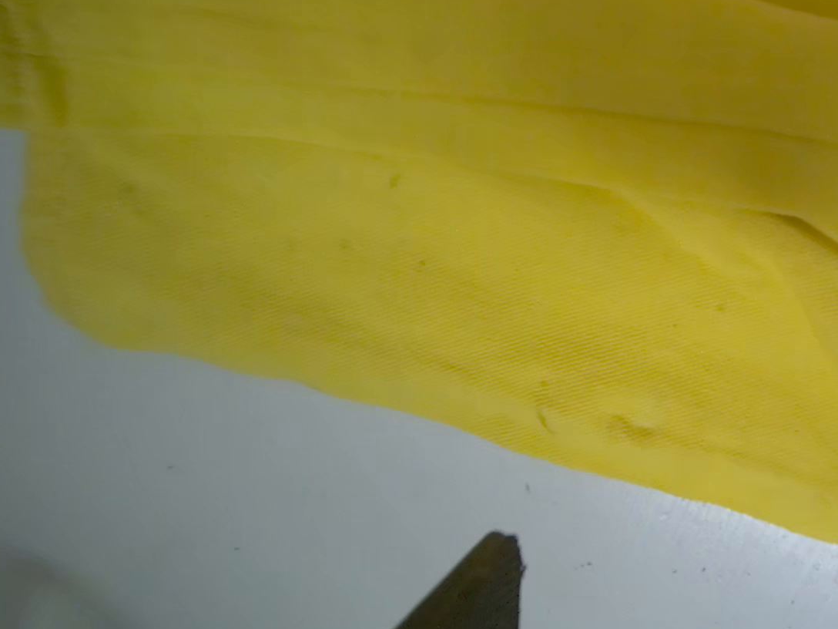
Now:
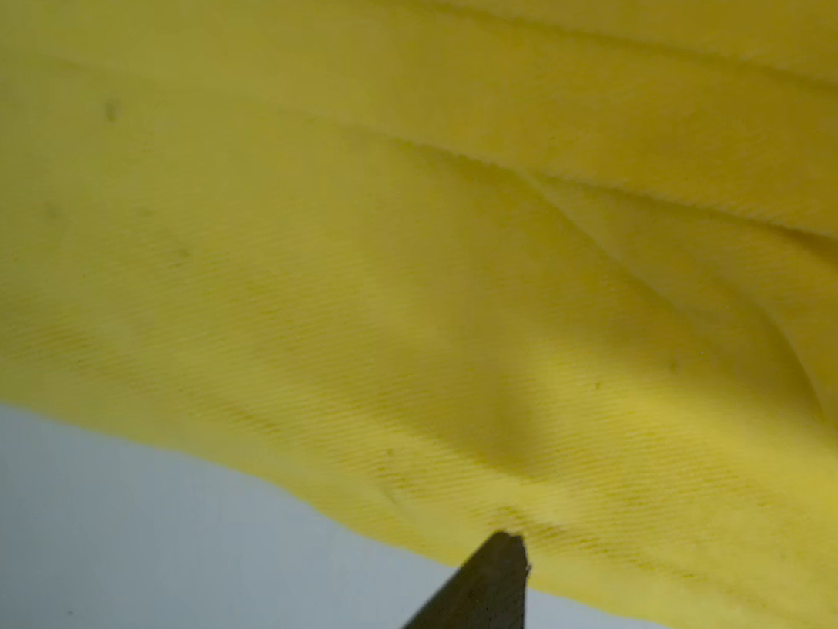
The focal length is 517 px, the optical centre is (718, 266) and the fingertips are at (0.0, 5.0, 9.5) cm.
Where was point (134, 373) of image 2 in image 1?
[382, 344]
